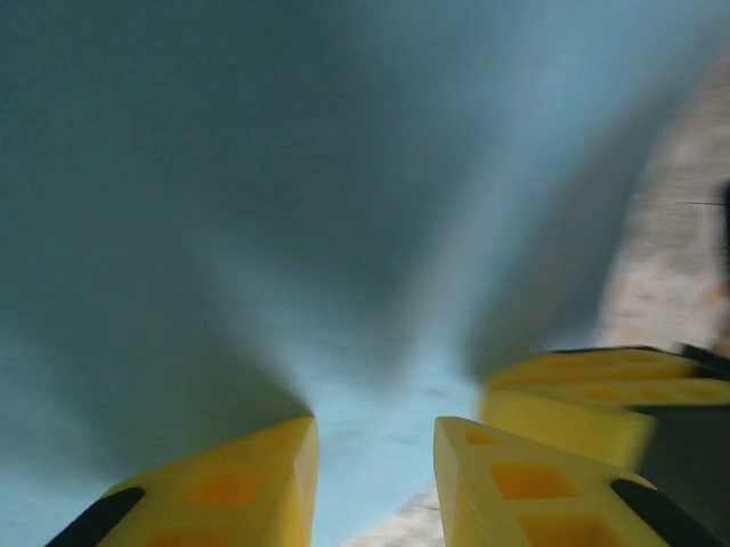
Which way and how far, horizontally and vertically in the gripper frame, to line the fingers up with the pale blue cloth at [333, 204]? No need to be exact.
Left: 0.01 meters, then up: 0.04 meters
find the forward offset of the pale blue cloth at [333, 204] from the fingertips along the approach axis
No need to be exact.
About 0.03 meters
